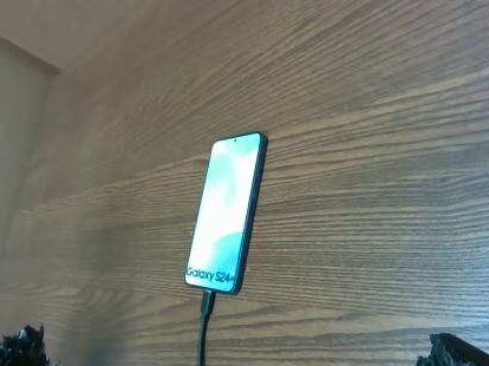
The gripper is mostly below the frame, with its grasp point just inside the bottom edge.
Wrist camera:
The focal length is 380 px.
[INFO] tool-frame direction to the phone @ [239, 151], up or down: down
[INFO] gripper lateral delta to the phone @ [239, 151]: 8 millimetres left
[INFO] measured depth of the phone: 387 millimetres
